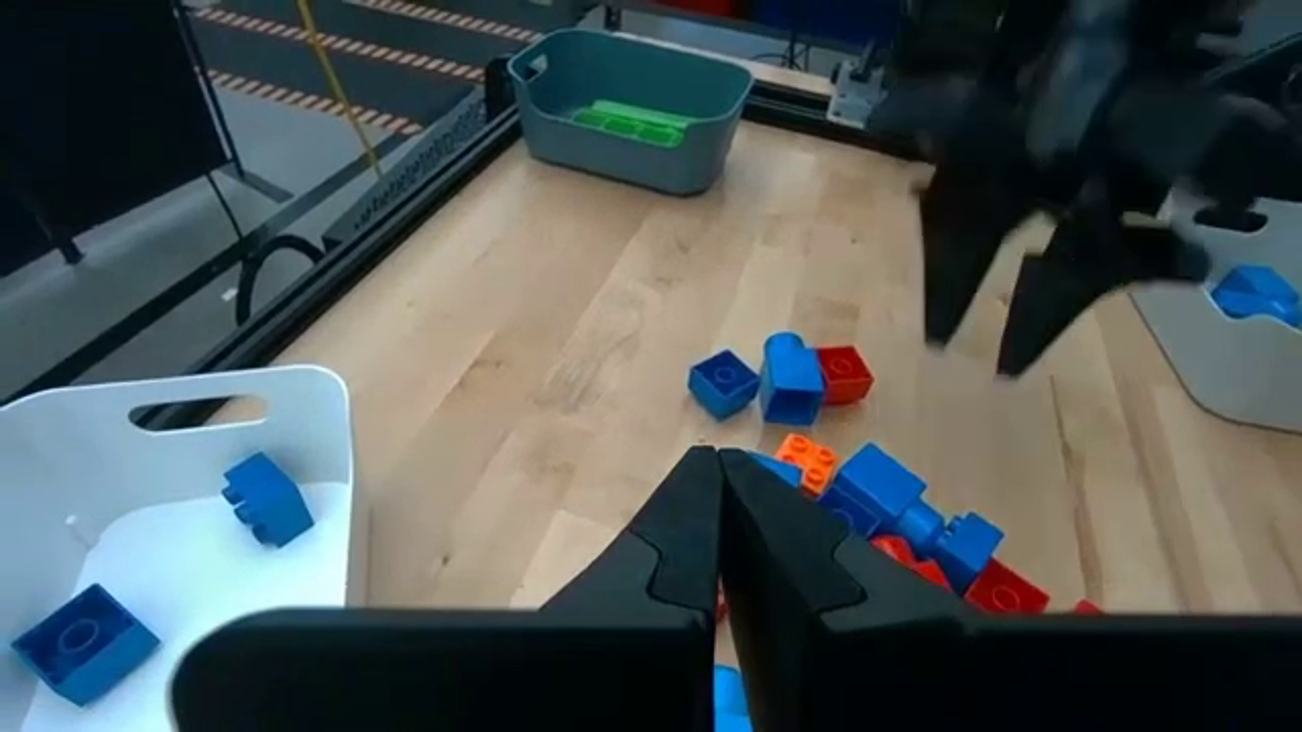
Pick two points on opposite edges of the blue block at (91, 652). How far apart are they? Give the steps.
Actual span: about 3.9 cm
Edge pixels: (57, 611), (117, 683)
Span in pixels = sqrt((117 - 57)^2 + (683 - 611)^2) = 94 px
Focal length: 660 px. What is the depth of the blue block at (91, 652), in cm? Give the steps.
Distance from the camera = focal length * actual span / span in pixels = 660 * 3.9 / 94 = 27.4 cm
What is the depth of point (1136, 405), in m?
0.454
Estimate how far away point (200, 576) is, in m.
0.303
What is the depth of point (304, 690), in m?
0.035
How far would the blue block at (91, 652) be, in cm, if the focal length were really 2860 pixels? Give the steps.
Distance from the camera = focal length * actual span / span in pixels = 2860 * 3.9 / 94 = 118.7 cm
